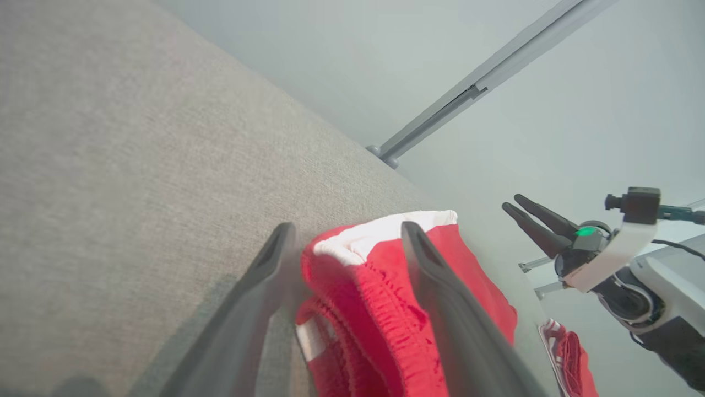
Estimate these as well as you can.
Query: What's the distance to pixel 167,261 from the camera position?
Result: roughly 125 millimeters
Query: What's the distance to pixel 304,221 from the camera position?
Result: roughly 195 millimeters
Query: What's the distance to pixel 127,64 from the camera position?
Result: roughly 168 millimeters
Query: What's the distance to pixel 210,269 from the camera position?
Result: roughly 136 millimeters
